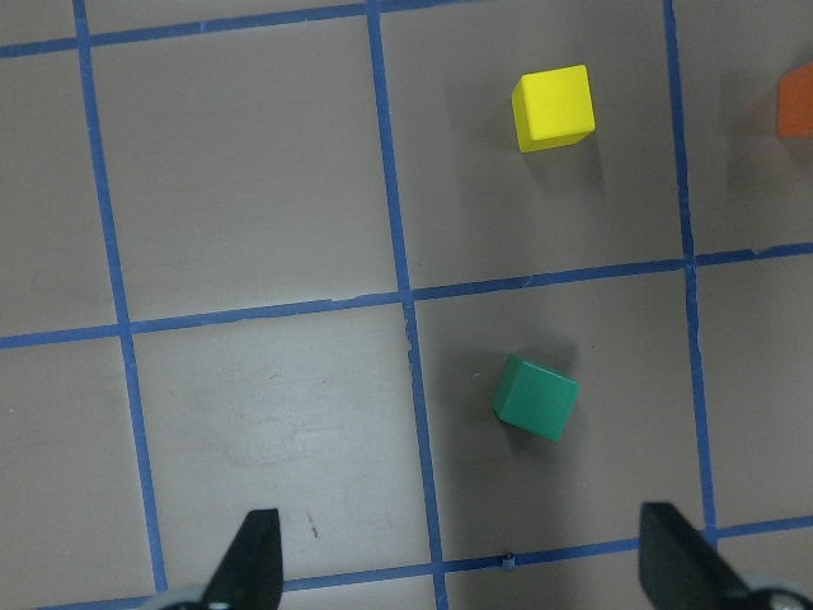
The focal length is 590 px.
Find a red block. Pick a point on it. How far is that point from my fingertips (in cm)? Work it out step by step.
Where the fingertips would meet: at (455, 518), depth ≈ 16.0 cm
Red block: at (792, 107), depth ≈ 47.1 cm
Forward = object depth − fingertip depth = 47.1 − 16.0 = 31.1 cm
Right of the fingertips ≈ 29.5 cm
Down from the fingertips ≈ -21.8 cm
Distance = √(forward² + right² + down²) = √(31.1² + 29.5² + (-21.8)²) = 48.1 cm
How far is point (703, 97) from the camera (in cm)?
48.7
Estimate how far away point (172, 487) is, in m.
0.499
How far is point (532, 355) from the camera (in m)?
0.497
